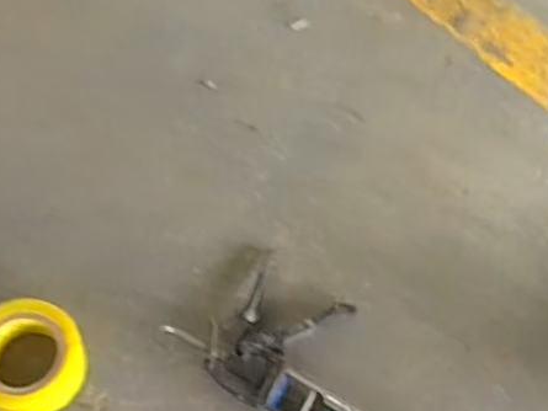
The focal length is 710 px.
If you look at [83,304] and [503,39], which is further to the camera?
[503,39]

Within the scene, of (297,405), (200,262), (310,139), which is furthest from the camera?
(310,139)

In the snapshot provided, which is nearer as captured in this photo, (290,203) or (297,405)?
(297,405)

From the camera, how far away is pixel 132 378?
2.407 ft

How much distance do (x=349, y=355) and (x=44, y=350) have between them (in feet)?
1.081

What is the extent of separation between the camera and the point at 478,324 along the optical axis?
2.623 feet

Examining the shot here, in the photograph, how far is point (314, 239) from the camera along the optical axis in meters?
0.834

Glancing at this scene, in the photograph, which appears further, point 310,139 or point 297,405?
point 310,139

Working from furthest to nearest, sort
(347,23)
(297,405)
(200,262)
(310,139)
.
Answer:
(347,23) > (310,139) > (200,262) > (297,405)

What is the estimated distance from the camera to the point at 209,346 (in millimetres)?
733

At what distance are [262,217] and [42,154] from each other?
0.279m

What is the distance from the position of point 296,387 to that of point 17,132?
460 mm

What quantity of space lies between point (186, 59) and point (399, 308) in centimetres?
43.1

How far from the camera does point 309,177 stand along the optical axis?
87.4 centimetres

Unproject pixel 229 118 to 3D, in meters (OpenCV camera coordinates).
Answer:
(-0.057, -0.108, 0.914)

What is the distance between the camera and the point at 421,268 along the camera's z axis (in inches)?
32.35

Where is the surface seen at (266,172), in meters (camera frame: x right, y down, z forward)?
(-0.010, -0.039, 0.878)

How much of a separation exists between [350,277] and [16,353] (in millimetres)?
376

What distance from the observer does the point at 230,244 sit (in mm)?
829

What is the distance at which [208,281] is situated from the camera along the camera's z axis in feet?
2.633

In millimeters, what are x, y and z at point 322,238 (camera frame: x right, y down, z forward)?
(55, 39, 834)

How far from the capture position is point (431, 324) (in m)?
0.794

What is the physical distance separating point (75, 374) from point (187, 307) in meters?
0.144
